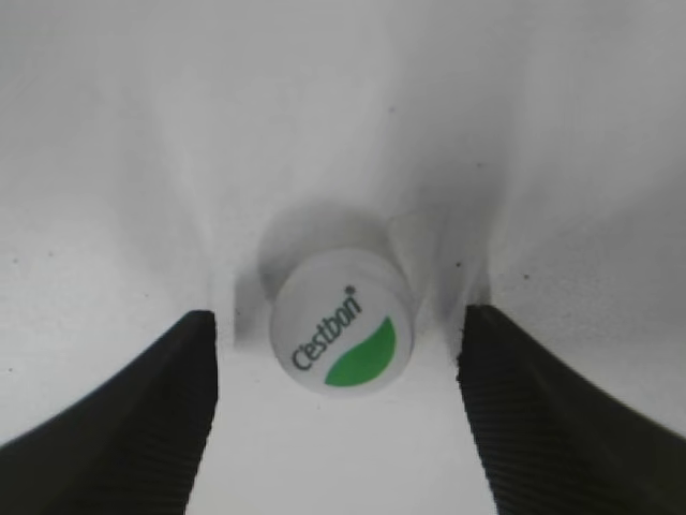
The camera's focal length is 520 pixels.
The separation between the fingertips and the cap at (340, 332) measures 1.4 centimeters.
